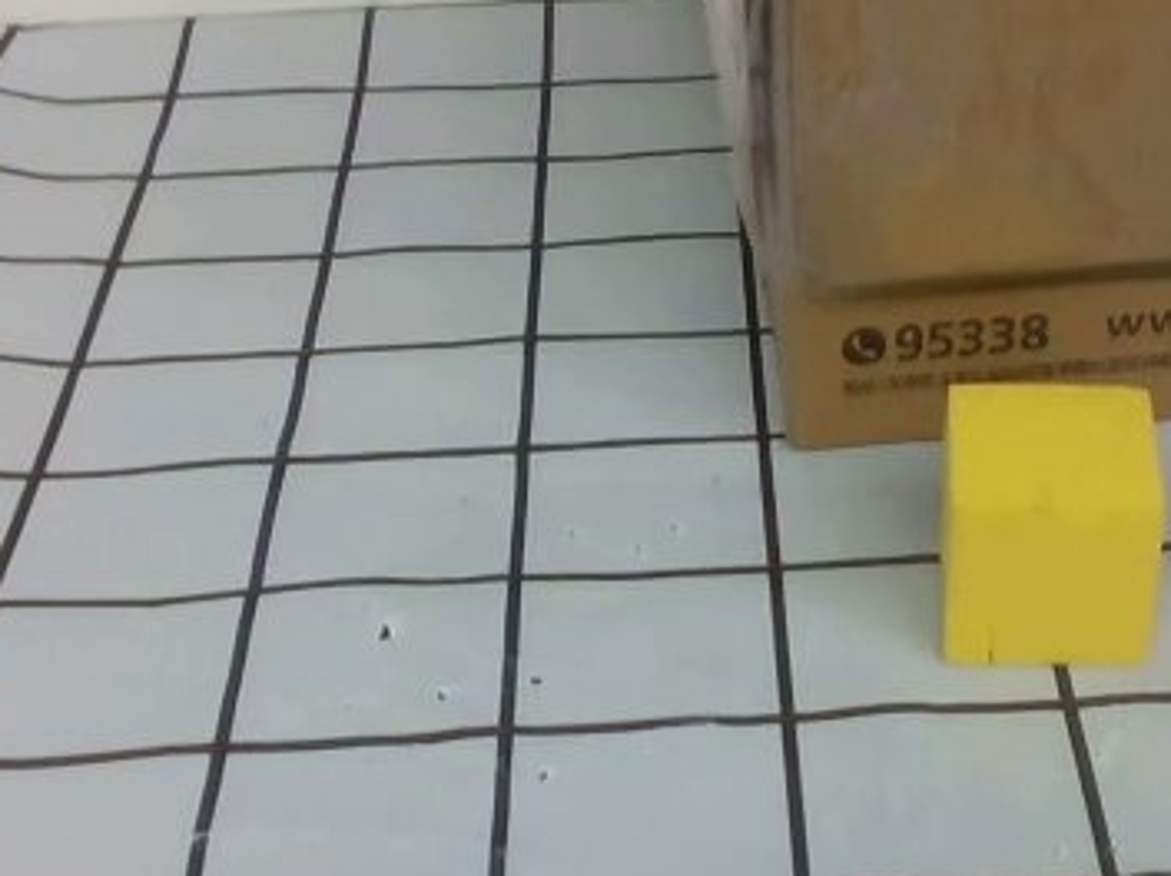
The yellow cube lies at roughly 34.0 cm from the camera.
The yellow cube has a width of 3.6 cm.
